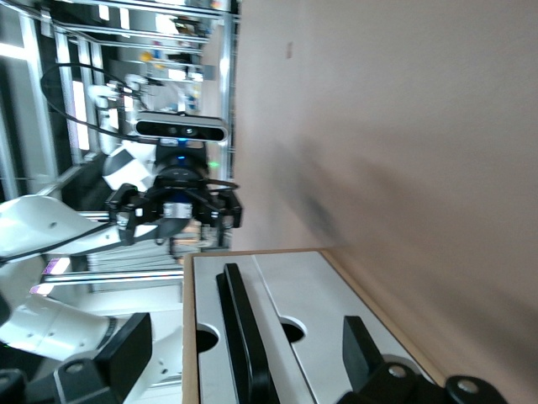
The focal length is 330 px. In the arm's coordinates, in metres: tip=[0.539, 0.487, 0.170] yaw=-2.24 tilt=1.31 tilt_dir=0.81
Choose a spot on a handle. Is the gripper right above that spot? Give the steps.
Handle: at (239, 327)
Where the gripper would land: (507, 289)
Offset right in the picture ~ -0.095 m
Offset up in the picture ~ -0.042 m
Picture right, in the arm's axes = (cos(yaw), sin(yaw)) = (cos(-2.24), sin(-2.24)) = (-0.620, -0.784)
Picture up, in the arm's axes = (-sin(yaw), cos(yaw)) = (0.784, -0.620)
Move = offset right * picture right + offset up * picture up = -0.095 * (-0.620, -0.784) + (-0.042) * (0.784, -0.620) = (0.026, 0.101) m
Target = tip + move = (0.539, 0.487) + (0.026, 0.101) = (0.565, 0.588) m
Distance to move = sqrt(0.026**2 + 0.101**2) = 0.104 m
Lined up (within 0.02 m)? 0.104 >= 0.02, so no
